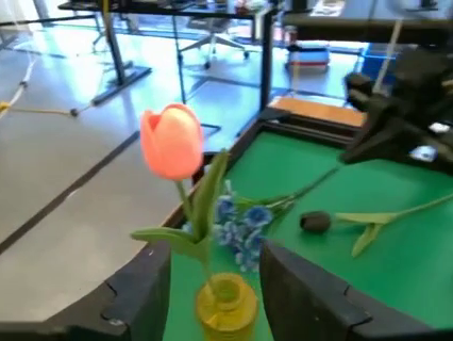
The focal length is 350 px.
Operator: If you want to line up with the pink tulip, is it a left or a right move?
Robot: left
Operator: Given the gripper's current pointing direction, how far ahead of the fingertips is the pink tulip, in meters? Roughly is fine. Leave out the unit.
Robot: 0.10
